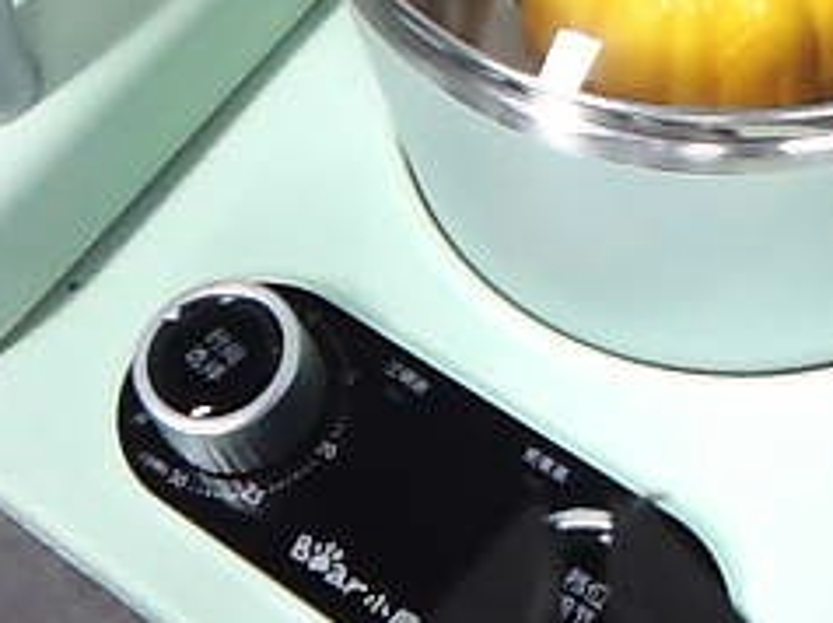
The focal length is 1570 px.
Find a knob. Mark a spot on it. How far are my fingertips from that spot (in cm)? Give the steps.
Where the fingertips would meet: pixel (590, 562), depth ≈ 12.3 cm
Knob: pixel (225, 372), depth ≈ 29.9 cm
Ahead = object depth - fingertip depth = 29.9 - 12.3 = 17.6 cm
Right of the fingertips ≈ -6.8 cm
Down from the fingertips ≈ 0.6 cm
Straight-line distance = √(ahead² + right² + down²) = √(17.6² + (-6.8)² + 0.6²) = 18.9 cm
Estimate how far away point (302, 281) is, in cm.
33.1
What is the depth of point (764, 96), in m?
0.308
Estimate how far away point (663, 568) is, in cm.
10.8
